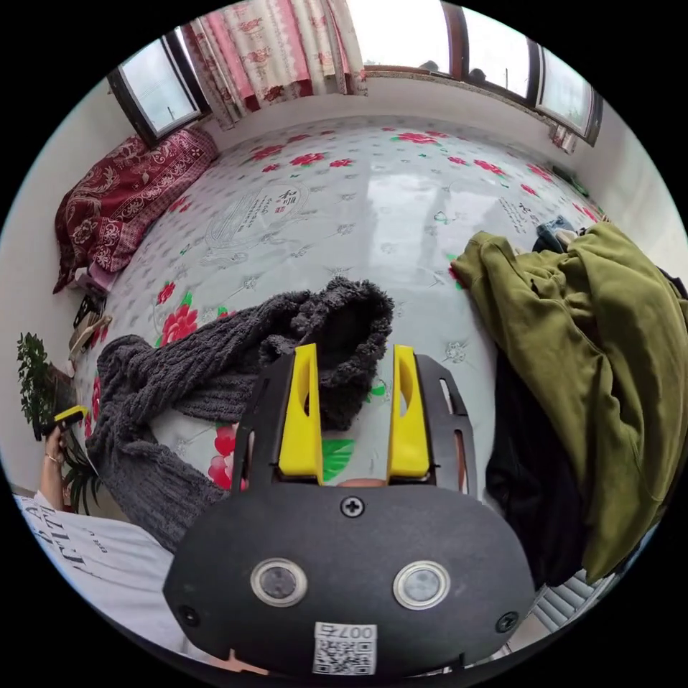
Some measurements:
Prompt: Please report the distance between the lens and the point at (478,290).
Response: 30.7cm

Prompt: Tell me the distance from the camera to the point at (181,445).
Response: 31.0cm

Prompt: depth of the point at (499,335)
Response: 28.0cm

Prompt: What's the z-distance of the point at (457,209) from the camera?
Response: 43.8cm

Prompt: In terms of distance from the camera, does the point at (449,354) exceed the point at (198,296)?
Response: Nope

Prompt: how far is the point at (499,335) from the point at (478,290) in real life
Response: 8.8cm

